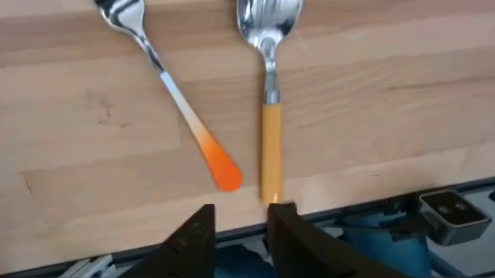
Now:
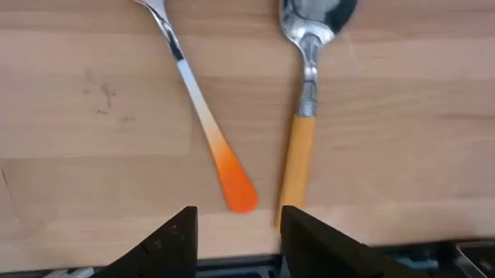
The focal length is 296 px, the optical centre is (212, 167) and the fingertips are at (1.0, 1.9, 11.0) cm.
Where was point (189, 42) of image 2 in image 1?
[167, 56]
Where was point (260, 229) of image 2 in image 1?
[248, 203]
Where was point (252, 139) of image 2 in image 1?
[230, 128]
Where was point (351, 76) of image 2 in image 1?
[305, 65]
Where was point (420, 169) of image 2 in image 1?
[378, 135]
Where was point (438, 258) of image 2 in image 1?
[406, 209]
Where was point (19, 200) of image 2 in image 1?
[42, 204]
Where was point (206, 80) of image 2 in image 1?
[185, 85]
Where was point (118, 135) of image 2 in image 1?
[118, 139]
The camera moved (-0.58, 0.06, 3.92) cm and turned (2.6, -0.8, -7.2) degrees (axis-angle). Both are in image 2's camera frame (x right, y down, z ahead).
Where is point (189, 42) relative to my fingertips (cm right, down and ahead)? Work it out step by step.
Match in image 1: (167, 56)
Lens distortion: small
With the camera's turn undone = (167, 56) rotated by (-2.6, 0.8, 7.2) degrees = (185, 67)
Shift in y = 67 − 42 = 25 px
Pixels from centre = 67 − 167 = -100 px
Depth = (focal length × move down − pixels from centre × move ahead) / shift = (296 × 0.06 − (-100) × 3.92) / 25 = (17.76 − (-392)) / 25 = 409.76 / 25 = 16.4 cm
Right of the camera = (x − centre x) × depth / focal length = (189 − 212) × 16.4 / 296 = -1.3 cm
Down from the camera = (y − centre y) × depth / focal length = (42 − 167) × 16.4 / 296 = -6.9 cm
From the fingertips = (right, down, depth) − fingertips = (-1.3, -6.9, 16.4) − (1.0, 1.9, 11.0) = (-2.3, -8.8, 5.4) cm
Would the fingertips close on that exact spot? no
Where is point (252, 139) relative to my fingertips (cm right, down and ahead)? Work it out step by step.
Match in image 1: (230, 128)
Lens distortion: small
With the camera's turn undone = (230, 128) rotated by (-2.6, 0.8, 7.2) degrees = (238, 144)
Shift in x = 238 − 252 = -14 px
Pixels from centre = 238 − 212 = 26 px
Depth = (focal length × move right − pixels from centre × move ahead) / shift = (296 × (-0.58) − 26 × 3.92) / (-14) = (-171.68 − 101.92) / (-14) = -273.6 / (-14) = 19.5 cm
Right of the camera = (x − centre x) × depth / focal length = (252 − 212) × 19.5 / 296 = 2.6 cm
Down from the camera = (y − centre y) × depth / focal length = (139 − 167) × 19.5 / 296 = -1.8 cm
From the fingertips = (right, down, depth) − fingertips = (2.6, -1.8, 19.5) − (1.0, 1.9, 11.0) = (1.6, -3.7, 8.5) cm
Would the fingertips close on that exact spot? no
